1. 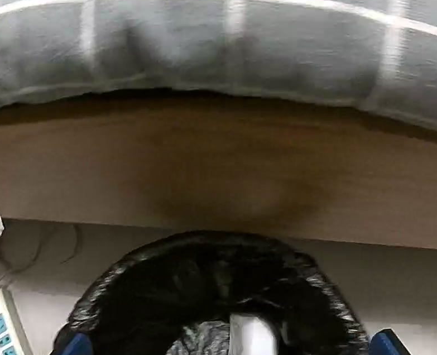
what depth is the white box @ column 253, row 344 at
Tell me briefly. Approximately 38.5 centimetres.
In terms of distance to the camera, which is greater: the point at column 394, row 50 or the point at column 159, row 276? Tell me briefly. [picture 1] the point at column 159, row 276
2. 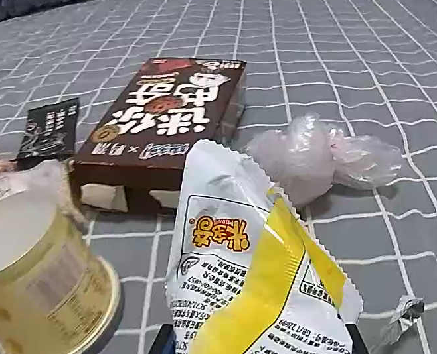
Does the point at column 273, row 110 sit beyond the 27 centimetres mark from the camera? yes
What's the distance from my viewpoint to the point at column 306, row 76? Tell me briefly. It's 42.0 centimetres away.
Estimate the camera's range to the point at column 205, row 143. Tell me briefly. 14.0 centimetres, roughly.
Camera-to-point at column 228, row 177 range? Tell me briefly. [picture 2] Somewhere near 12.7 centimetres.
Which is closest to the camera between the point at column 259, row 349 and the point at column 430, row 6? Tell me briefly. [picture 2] Should be the point at column 259, row 349.
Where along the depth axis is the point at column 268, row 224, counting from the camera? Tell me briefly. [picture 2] Approximately 11.7 centimetres.
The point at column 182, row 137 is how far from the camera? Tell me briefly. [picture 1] Around 17.8 centimetres.
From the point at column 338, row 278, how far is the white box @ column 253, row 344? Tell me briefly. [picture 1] Somewhere around 20.7 centimetres.
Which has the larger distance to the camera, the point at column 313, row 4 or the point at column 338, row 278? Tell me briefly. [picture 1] The point at column 338, row 278 is more distant.
